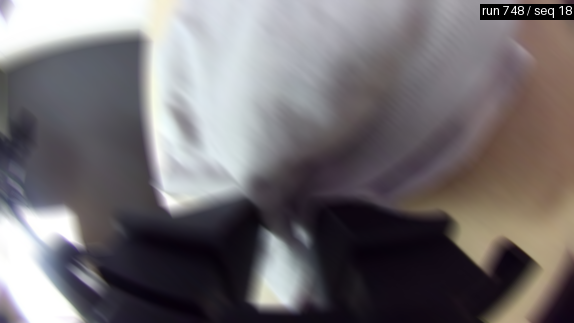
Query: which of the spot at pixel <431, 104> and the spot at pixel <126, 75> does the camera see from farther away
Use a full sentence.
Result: Of the spot at pixel <431, 104> and the spot at pixel <126, 75>, the camera is farther from the spot at pixel <126, 75>.
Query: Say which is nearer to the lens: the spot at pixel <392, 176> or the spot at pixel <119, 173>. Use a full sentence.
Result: Between the spot at pixel <392, 176> and the spot at pixel <119, 173>, the one that comes first in depth is the spot at pixel <392, 176>.
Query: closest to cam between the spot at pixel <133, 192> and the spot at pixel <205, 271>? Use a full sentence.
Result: In the comparison between the spot at pixel <133, 192> and the spot at pixel <205, 271>, the closer to the camera is the spot at pixel <205, 271>.
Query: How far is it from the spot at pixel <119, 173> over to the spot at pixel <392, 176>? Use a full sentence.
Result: The direct distance between the spot at pixel <119, 173> and the spot at pixel <392, 176> works out to 173.6 cm.
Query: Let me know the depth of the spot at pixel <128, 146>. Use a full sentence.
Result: From where the picture was taken, the spot at pixel <128, 146> is about 120.9 cm away.
